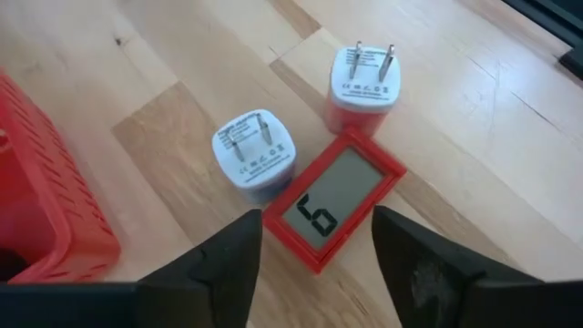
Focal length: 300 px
the grey display overall length: 0.045 m
the grey display span across: 0.021 m
the white adapter seen at 253,147 depth: 0.117 m
measured depth of the red basket: 0.085 m
the grey display distance to camera: 0.129 m
